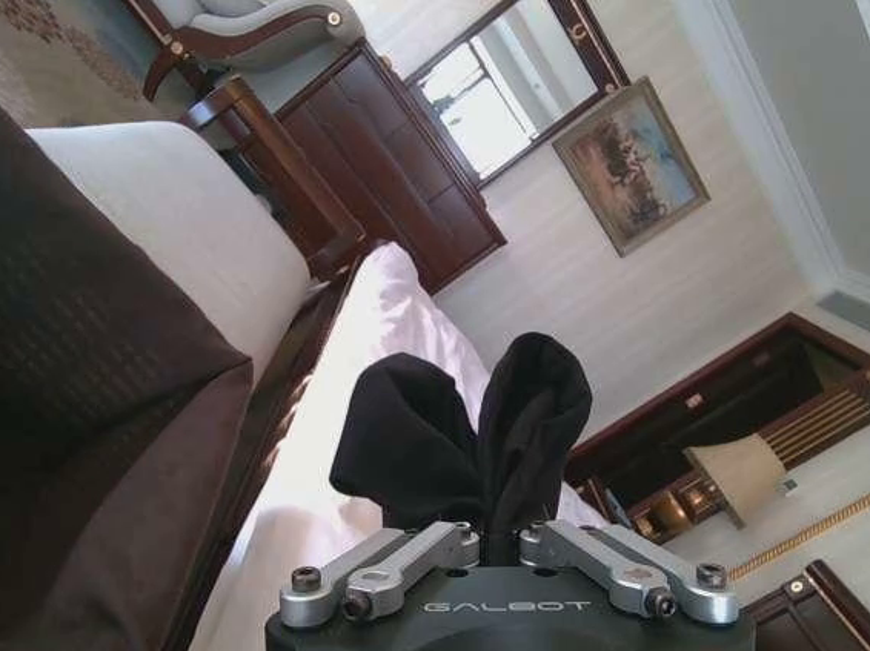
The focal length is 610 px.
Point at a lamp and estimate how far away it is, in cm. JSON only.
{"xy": [746, 469], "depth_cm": 268.2}
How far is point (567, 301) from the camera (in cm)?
374.1
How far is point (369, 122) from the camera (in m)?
2.81
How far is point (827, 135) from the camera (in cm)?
302.9
